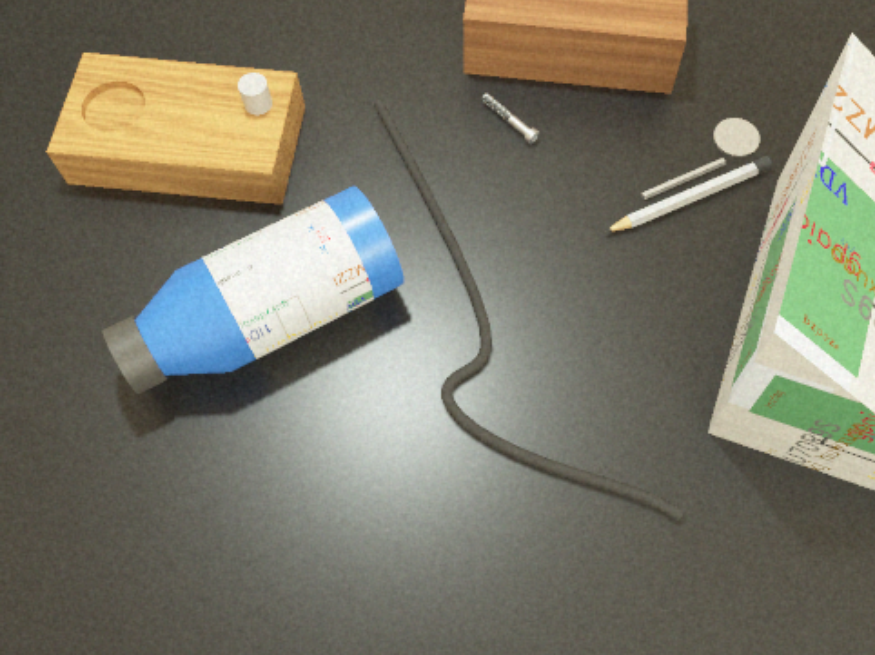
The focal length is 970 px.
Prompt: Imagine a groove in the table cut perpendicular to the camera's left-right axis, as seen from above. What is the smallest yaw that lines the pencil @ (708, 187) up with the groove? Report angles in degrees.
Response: 70°

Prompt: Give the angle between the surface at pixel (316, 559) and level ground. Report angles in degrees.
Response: 0°

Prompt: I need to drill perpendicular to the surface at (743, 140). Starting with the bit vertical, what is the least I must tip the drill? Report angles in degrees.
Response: 0°

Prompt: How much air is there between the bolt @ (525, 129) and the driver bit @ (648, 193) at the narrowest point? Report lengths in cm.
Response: 5.9 cm

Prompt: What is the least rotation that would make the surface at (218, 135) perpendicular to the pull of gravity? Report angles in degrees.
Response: 0°

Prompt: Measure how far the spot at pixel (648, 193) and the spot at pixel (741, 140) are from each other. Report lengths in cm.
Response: 5.9 cm

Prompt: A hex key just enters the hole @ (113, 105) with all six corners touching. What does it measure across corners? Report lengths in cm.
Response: 2.9 cm

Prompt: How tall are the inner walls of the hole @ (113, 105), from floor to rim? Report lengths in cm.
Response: 0.5 cm

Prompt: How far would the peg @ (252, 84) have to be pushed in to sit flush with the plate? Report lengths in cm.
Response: 1.4 cm

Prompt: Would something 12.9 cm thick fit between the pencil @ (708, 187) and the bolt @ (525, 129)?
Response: Nope

